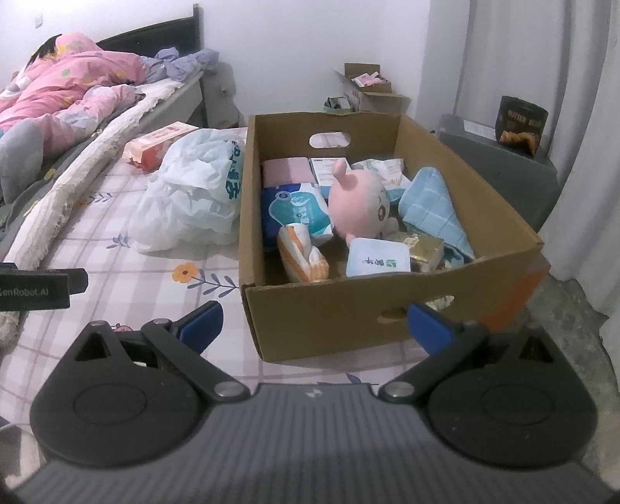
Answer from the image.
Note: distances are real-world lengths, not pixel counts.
Going straight from the point at (399, 435) to the point at (443, 176) covers forty-one centimetres.
In camera coordinates, the point at (268, 97) has a depth of one hundred ninety centimetres.
Taking the point at (399, 435) as the reference, the point at (97, 150) is farther away by forty-seven centimetres.
As far as I can tell, the point at (443, 176) is thirty-nine centimetres from the camera.
The depth at the point at (466, 81) is one hundred thirty-seven centimetres.
